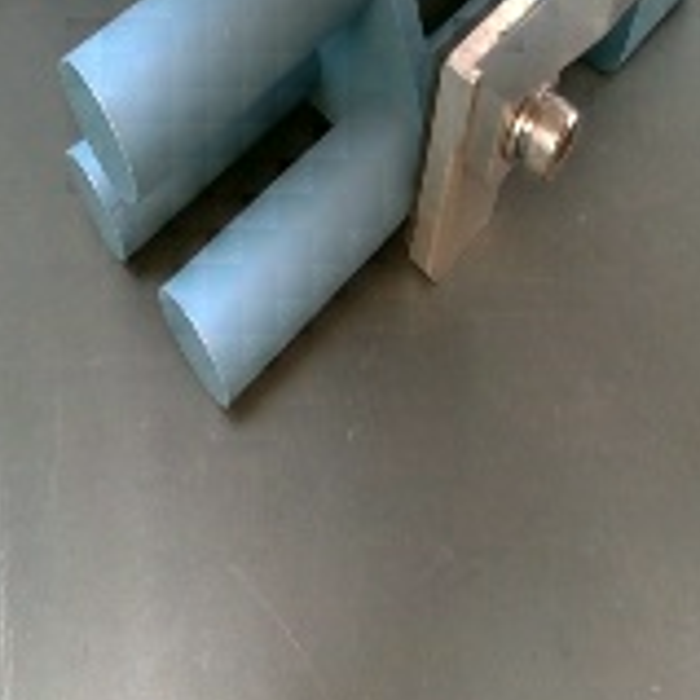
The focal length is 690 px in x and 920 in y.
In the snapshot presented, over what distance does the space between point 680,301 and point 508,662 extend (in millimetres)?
66

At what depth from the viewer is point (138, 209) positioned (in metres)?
0.125

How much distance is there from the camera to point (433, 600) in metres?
0.112

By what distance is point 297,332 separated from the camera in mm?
127

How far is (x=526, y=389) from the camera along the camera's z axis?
129 mm

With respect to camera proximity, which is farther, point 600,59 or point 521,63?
point 600,59

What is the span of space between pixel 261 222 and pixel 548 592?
6.6cm

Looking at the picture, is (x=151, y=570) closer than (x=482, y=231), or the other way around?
(x=151, y=570)

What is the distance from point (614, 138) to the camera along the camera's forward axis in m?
0.157

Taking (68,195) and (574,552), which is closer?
(574,552)

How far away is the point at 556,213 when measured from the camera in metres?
0.146

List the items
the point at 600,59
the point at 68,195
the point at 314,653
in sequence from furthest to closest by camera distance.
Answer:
the point at 600,59 > the point at 68,195 > the point at 314,653

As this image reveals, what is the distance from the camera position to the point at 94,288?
0.131 metres

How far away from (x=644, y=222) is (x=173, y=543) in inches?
4.17

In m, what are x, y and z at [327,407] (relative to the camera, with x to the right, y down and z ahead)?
(-0.004, 0.007, 0.124)

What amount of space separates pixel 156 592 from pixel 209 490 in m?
0.015

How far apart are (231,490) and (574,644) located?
2.24 inches

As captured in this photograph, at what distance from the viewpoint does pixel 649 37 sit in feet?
0.561

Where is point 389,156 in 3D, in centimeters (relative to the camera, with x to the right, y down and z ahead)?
(0.7, -2.7, 12.9)

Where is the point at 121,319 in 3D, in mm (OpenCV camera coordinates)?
(-44, -4, 129)

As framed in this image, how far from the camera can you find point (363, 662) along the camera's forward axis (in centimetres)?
10.8

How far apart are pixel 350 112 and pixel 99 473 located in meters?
0.069

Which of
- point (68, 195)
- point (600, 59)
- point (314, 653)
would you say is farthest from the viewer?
point (600, 59)
